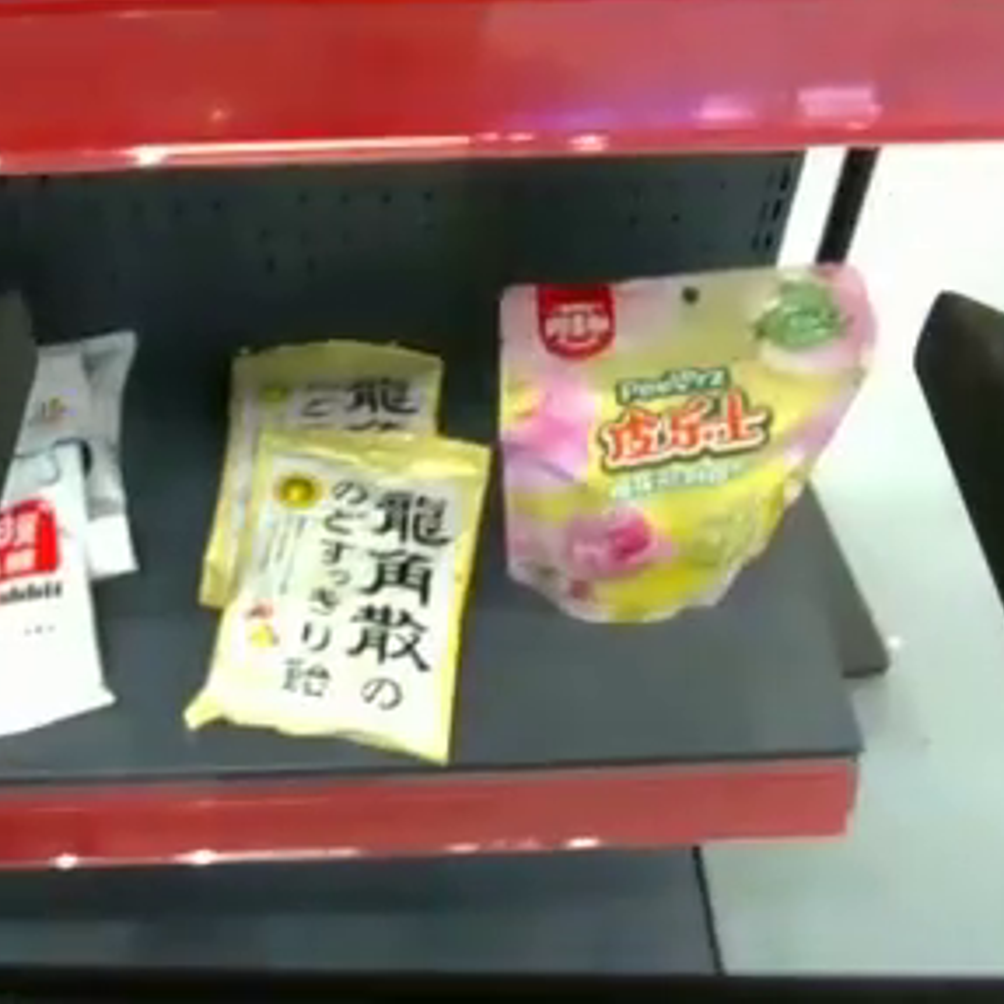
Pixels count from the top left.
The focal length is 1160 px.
Suppose you stand behind the camera facing the same way. Which shoulder, left or right, is the yellow bag @ (x=341, y=620) farther from?
right
If this image were projected onto a see-through screen, is the yellow bag @ (x=341, y=620) on the left or right for viewers behind the screen?
right
